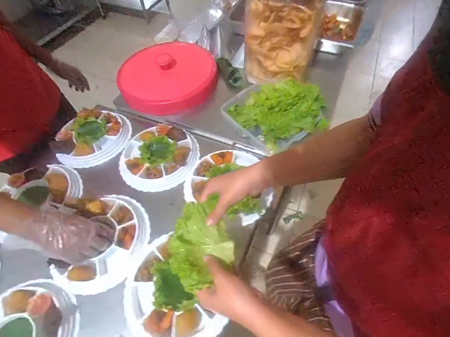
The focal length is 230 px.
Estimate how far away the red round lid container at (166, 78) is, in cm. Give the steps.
Opposite edges: (116, 78), (217, 78)
Actual size ≈ 35.6 cm
Apparent size = 217 - 116 = 101 px
Depth = focal length * actual size / apparent size = 230 * 35.6 / 101 = 81.1 cm
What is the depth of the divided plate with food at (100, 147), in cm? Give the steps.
Opposite edges: (72, 168), (125, 117)
Actual size ≈ 23.1 cm
Apparent size = sqrt((125 - 72)^2 + (168 - 117)^2) = 74 px
Depth = focal length * actual size / apparent size = 230 * 23.1 / 74 = 71.8 cm
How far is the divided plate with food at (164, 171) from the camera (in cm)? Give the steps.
Opposite edges: (119, 158), (199, 158)
Actual size ≈ 23.0 cm
Apparent size = 199 - 119 = 80 px
Depth = focal length * actual size / apparent size = 230 * 23.0 / 80 = 66.1 cm
